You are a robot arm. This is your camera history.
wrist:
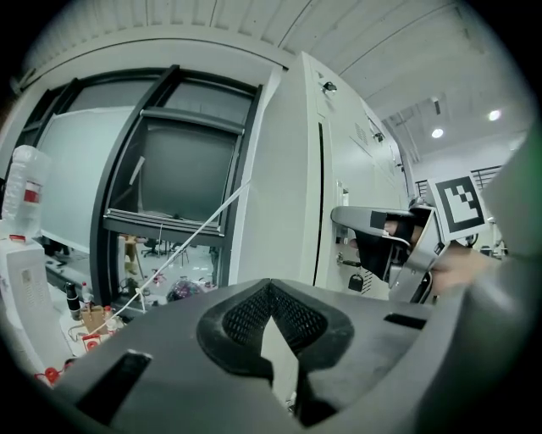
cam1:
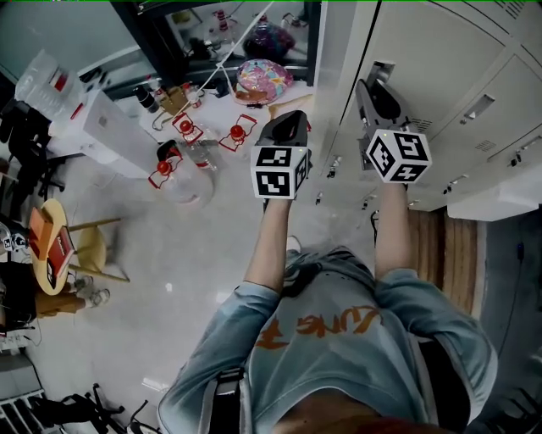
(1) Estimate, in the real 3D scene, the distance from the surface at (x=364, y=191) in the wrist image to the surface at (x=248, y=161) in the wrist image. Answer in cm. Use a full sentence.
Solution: Between the surface at (x=364, y=191) in the wrist image and the surface at (x=248, y=161) in the wrist image, the distance is 75.4 centimeters.
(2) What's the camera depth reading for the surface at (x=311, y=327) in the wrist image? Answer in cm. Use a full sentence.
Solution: The distance from the camera to the surface at (x=311, y=327) in the wrist image comes out to 6.1 centimeters.
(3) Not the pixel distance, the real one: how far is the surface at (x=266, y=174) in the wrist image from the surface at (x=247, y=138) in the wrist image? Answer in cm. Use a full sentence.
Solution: The surface at (x=266, y=174) in the wrist image and the surface at (x=247, y=138) in the wrist image are 68.7 centimeters apart.
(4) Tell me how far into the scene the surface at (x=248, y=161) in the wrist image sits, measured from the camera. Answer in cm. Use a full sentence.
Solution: The surface at (x=248, y=161) in the wrist image sits 84.0 centimeters from the camera.
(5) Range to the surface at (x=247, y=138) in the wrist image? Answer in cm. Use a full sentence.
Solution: Along the camera's viewing axis, the surface at (x=247, y=138) in the wrist image is 87.1 centimeters out.
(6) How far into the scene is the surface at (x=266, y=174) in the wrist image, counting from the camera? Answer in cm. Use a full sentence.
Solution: The surface at (x=266, y=174) in the wrist image lies at roughly 38.7 centimeters from the camera.
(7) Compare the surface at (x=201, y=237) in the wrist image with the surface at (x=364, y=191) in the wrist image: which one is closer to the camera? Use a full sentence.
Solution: Out of the surface at (x=201, y=237) in the wrist image and the surface at (x=364, y=191) in the wrist image, closest to the camera is the surface at (x=364, y=191) in the wrist image.
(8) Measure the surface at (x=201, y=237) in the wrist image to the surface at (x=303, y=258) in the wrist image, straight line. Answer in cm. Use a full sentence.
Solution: The surface at (x=201, y=237) in the wrist image and the surface at (x=303, y=258) in the wrist image sit about 73.3 centimeters from each other.
